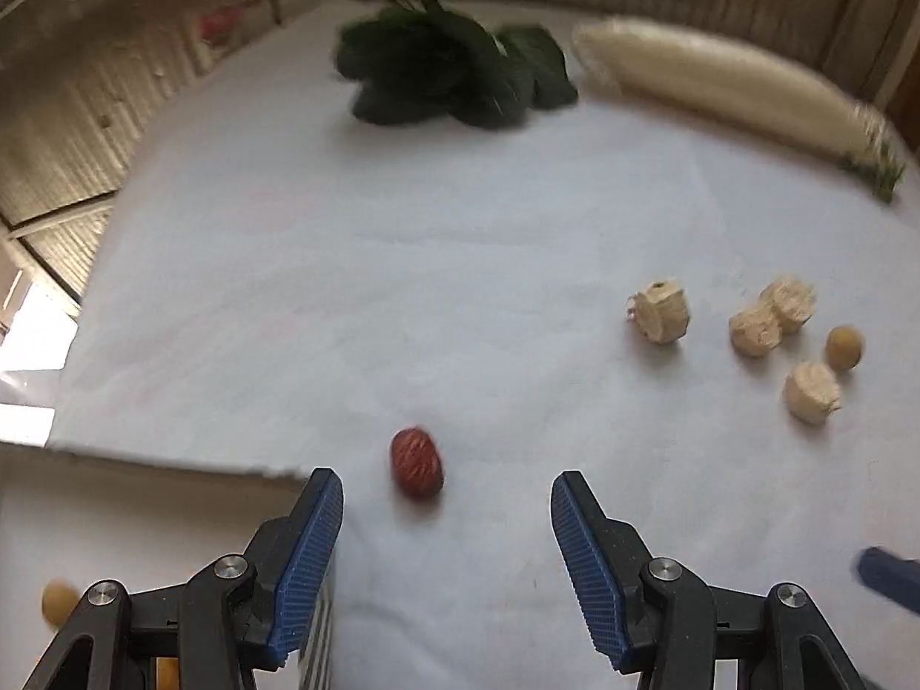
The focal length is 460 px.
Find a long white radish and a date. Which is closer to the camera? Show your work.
Long white radish: at (733, 89), depth ~ 24.6 cm
Date: at (416, 463), depth ~ 16.5 cm
Compare the depths: 16.5 < 24.6
Closer to the camera: date
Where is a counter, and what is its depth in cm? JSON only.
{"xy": [318, 304], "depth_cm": 21.3}
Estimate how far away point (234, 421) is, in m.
0.188
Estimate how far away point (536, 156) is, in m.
0.255
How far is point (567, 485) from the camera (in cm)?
10.9
